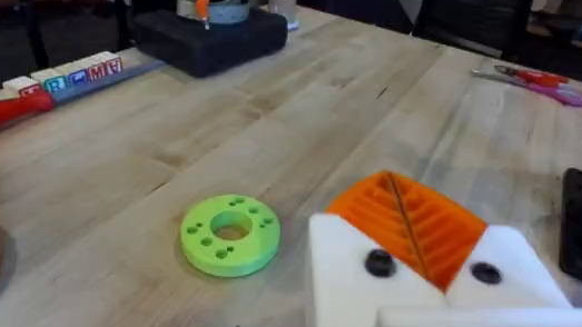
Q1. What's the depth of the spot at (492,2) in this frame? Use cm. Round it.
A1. Close to 167 centimeters.

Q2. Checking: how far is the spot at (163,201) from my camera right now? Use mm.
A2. The depth is 408 millimeters.

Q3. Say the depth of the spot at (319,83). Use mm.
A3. The camera is 676 millimeters from the spot at (319,83).

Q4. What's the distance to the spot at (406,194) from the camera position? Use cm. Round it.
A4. Roughly 14 centimeters.

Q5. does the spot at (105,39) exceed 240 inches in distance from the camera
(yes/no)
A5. no

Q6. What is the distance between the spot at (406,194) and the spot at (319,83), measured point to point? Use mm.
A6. About 551 millimeters.

